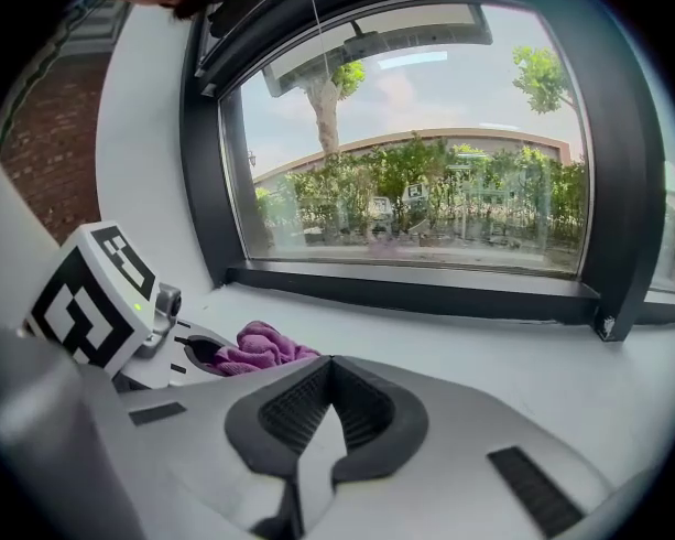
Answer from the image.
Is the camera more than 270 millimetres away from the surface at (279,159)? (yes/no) yes
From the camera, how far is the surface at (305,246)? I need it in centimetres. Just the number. 42.2
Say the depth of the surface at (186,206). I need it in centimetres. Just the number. 36.8
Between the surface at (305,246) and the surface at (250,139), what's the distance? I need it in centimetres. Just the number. 36.3
